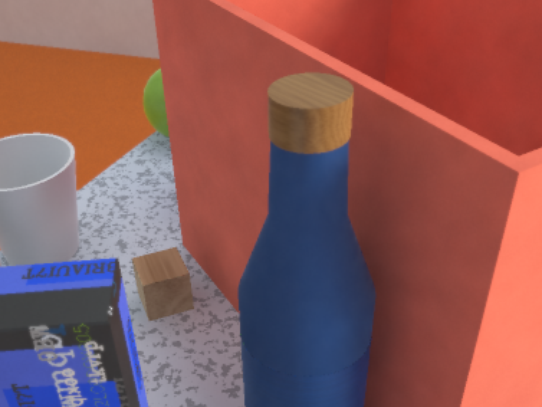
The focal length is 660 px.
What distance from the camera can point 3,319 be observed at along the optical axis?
0.707ft

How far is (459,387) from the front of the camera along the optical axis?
0.269 meters

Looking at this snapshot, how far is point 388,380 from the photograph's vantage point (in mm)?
317

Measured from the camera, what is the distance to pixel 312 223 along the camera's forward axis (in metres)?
0.252

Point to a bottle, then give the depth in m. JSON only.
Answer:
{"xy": [306, 309], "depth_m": 0.263}

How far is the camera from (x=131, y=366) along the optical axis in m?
0.253

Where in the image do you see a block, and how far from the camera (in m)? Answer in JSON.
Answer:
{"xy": [163, 284], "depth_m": 0.458}

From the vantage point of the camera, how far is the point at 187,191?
0.495 m

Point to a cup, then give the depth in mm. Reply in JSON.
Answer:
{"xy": [36, 207], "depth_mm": 482}

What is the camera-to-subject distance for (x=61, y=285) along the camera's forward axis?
230 millimetres

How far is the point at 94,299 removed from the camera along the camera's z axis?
224mm
